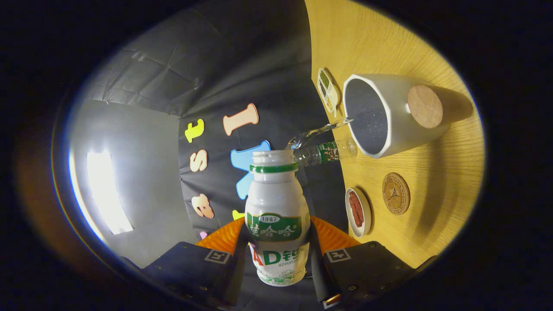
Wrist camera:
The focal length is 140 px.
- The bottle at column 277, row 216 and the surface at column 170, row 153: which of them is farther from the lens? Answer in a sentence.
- For the bottle at column 277, row 216 versus the surface at column 170, row 153, the deeper object is the surface at column 170, row 153.
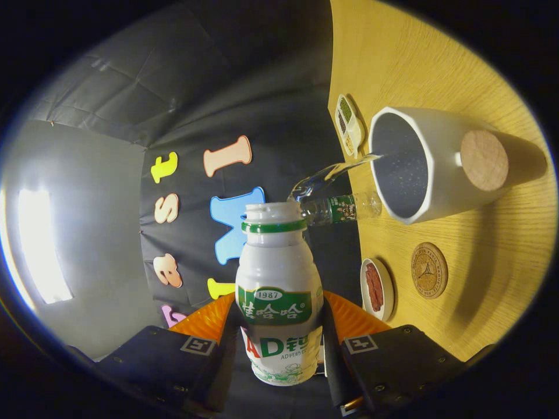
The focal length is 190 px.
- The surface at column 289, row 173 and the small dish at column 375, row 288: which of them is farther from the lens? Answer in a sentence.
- For the surface at column 289, row 173 versus the small dish at column 375, row 288, the deeper object is the surface at column 289, row 173.
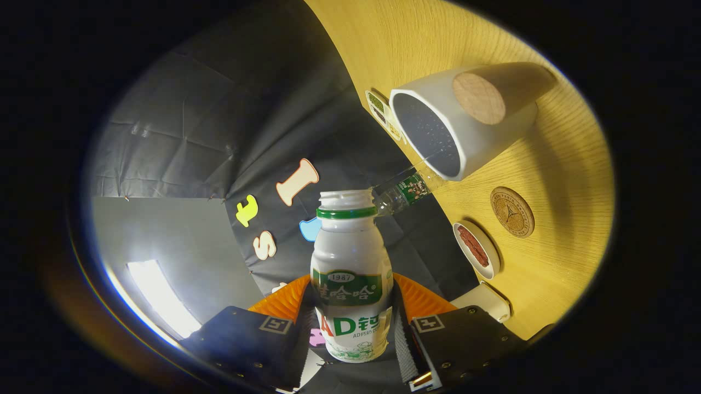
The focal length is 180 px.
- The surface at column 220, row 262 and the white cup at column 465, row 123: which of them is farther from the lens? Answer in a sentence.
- For the surface at column 220, row 262 versus the white cup at column 465, row 123, the deeper object is the surface at column 220, row 262.
